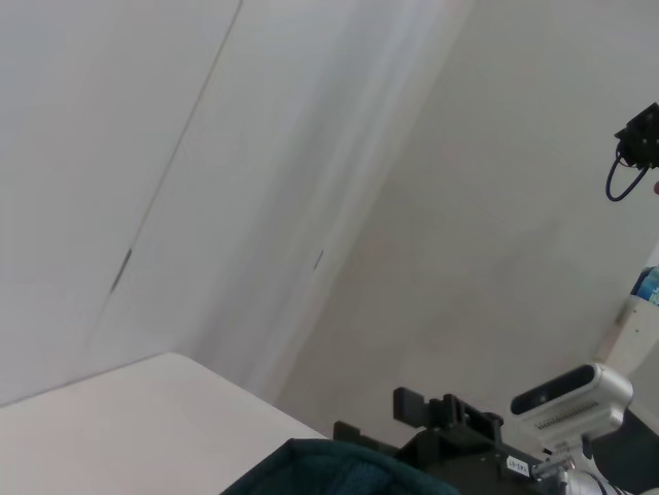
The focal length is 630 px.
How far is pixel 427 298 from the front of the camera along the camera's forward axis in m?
1.744

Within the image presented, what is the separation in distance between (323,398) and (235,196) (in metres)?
1.152

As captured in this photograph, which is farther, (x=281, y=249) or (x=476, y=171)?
(x=476, y=171)

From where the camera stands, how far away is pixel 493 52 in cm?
165.2

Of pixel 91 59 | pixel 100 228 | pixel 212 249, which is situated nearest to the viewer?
pixel 91 59

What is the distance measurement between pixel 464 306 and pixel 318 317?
1.331 ft

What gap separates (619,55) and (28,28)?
161.1 cm

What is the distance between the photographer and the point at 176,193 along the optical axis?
0.609 m

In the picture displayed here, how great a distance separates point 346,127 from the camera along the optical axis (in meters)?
1.052

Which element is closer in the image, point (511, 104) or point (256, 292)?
point (256, 292)

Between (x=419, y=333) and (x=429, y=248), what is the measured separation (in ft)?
0.796

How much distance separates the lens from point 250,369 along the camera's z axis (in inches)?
50.17

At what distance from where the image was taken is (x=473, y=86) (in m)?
1.665

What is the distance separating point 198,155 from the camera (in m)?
0.612

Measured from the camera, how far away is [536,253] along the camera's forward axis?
1703 mm

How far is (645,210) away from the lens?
1.660 m

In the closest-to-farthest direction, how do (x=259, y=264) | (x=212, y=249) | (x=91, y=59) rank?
(x=91, y=59), (x=212, y=249), (x=259, y=264)

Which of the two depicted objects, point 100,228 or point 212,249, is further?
point 212,249

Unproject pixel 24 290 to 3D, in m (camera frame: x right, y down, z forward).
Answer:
(-0.219, 0.029, 0.465)

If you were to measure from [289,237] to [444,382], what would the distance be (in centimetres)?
89.4

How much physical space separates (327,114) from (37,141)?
0.572 m

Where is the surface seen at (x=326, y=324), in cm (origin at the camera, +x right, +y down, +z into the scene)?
(1.2, 20.8, 176.5)

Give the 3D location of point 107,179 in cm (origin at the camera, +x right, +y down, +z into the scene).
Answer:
(-16.8, -5.5, 49.3)
